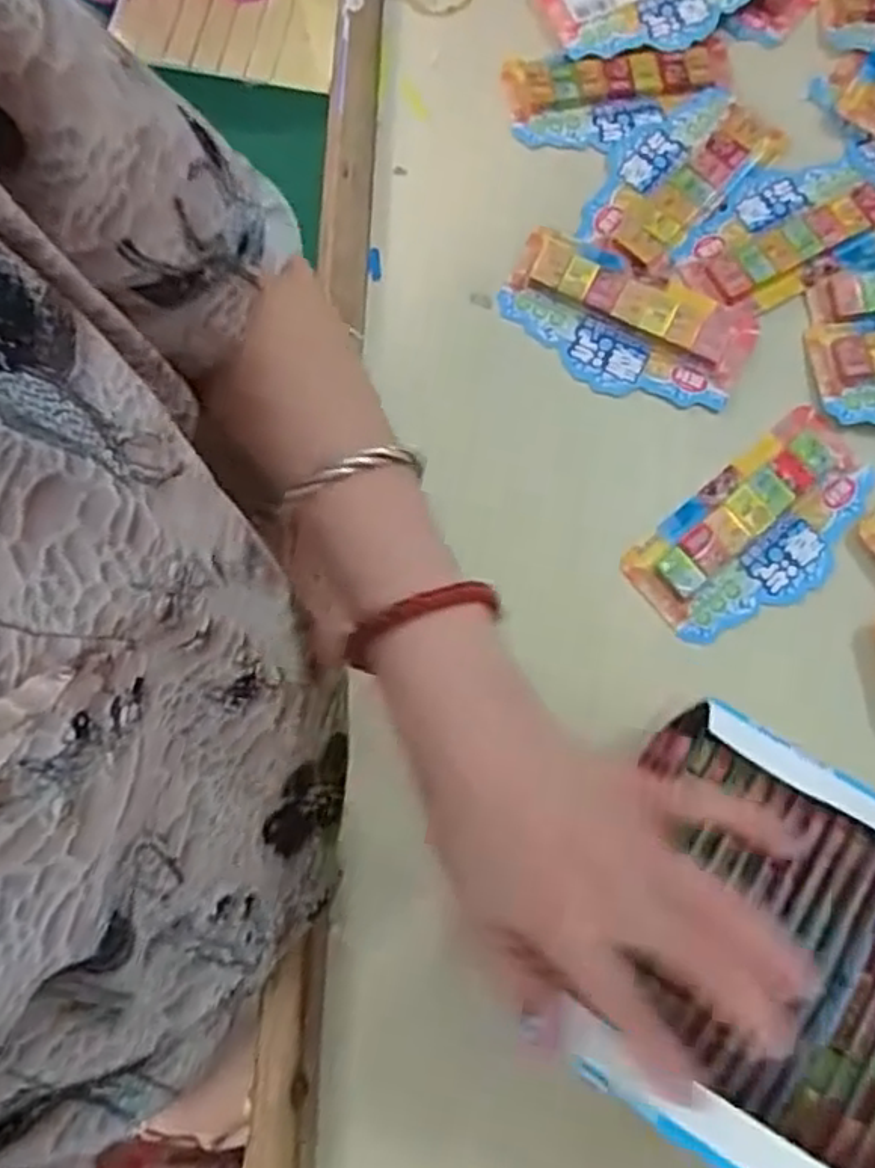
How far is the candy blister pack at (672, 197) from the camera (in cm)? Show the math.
Edge pixels: (600, 252), (743, 108)
Actual size ≈ 12.5 cm
Size in the image = √((743 − 600)² + (252 − 108)²) = 203 px
Focal length ≈ 880 px
Depth = focal length × actual size / size in the image = 880 × 12.5 / 203 = 54.2 cm
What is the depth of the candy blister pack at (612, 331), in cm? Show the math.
Edge pixels: (506, 284), (739, 375)
Actual size ≈ 14.4 cm
Size in the image = √((739 − 506)² + (375 − 284)²) = 250 px
Depth = focal length × actual size / size in the image = 880 × 14.4 / 250 = 50.7 cm
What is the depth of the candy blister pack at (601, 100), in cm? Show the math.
Edge pixels: (507, 105), (727, 83)
Actual size ≈ 14.0 cm
Size in the image = √((727 − 507)² + (105 − 83)²) = 221 px
Depth = focal length × actual size / size in the image = 880 × 14.0 / 221 = 55.7 cm
